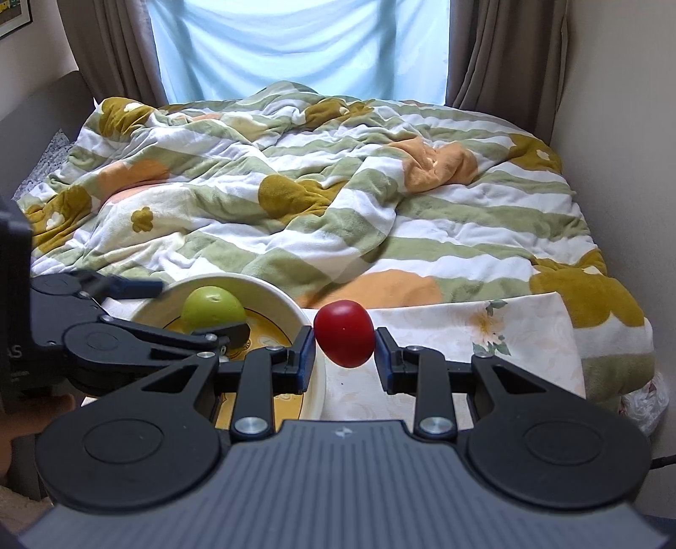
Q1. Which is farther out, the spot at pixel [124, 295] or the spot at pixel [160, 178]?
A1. the spot at pixel [160, 178]

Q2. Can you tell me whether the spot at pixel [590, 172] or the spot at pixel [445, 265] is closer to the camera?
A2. the spot at pixel [445, 265]

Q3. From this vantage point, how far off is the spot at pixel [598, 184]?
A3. 67.4 cm

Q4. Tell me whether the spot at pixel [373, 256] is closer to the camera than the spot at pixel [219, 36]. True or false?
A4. true

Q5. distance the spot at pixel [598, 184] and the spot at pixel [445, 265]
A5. 64.8 cm

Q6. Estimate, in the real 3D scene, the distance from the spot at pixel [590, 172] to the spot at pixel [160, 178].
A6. 124.6 cm

